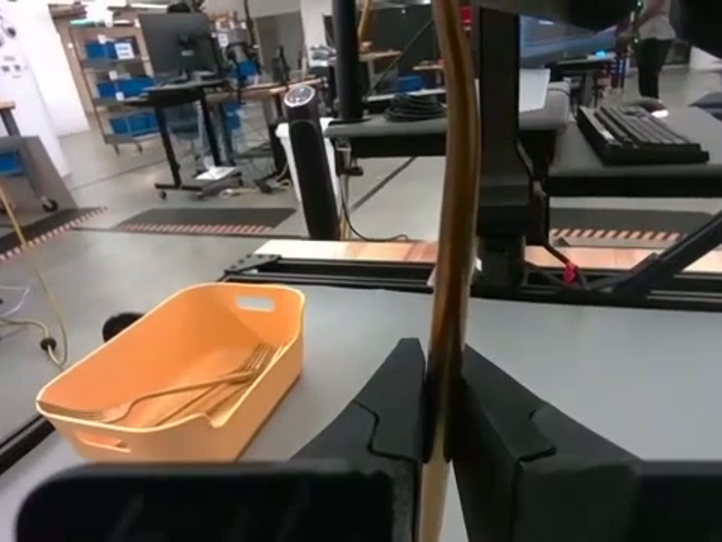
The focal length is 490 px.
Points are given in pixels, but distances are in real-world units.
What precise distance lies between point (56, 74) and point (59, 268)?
8.885 ft

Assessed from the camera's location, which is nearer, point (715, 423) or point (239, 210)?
point (715, 423)

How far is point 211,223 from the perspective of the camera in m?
3.963

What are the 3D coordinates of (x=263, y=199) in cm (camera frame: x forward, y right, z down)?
(442.0, -86.0, -63.7)

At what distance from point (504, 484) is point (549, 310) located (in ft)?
1.626

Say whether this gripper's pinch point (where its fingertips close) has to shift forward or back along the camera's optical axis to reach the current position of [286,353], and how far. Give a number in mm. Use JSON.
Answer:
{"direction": "forward", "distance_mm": 331}

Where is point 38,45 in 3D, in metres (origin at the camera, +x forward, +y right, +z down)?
(4.874, -3.113, -2.174)

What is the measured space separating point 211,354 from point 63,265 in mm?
3524

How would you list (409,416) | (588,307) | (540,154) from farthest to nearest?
(540,154)
(588,307)
(409,416)

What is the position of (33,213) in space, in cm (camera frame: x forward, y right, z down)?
(462.4, -300.0, -53.1)

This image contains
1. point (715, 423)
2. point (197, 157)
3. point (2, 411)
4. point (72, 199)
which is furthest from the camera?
point (197, 157)

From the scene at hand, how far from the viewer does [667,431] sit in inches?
13.87

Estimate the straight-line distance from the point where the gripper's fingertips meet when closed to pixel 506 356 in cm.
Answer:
37.7

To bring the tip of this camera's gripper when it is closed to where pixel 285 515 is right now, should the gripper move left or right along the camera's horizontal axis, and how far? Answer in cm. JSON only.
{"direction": "left", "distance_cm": 2.2}

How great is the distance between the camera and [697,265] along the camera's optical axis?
56.1 centimetres

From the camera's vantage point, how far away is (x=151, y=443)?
0.328 meters

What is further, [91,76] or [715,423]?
[91,76]

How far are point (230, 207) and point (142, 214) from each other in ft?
2.624

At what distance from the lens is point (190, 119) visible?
16.691 feet

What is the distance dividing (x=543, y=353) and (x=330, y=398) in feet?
0.678

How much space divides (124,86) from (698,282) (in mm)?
5867

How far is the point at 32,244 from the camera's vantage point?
3.949m

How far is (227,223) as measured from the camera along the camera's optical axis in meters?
3.916

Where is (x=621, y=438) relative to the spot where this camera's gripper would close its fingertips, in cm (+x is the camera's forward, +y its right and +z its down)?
(24.3, 17.9, 10.6)

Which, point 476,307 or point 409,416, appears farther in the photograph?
point 476,307

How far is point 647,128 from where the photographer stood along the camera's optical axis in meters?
0.893

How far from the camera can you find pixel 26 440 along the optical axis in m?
0.430
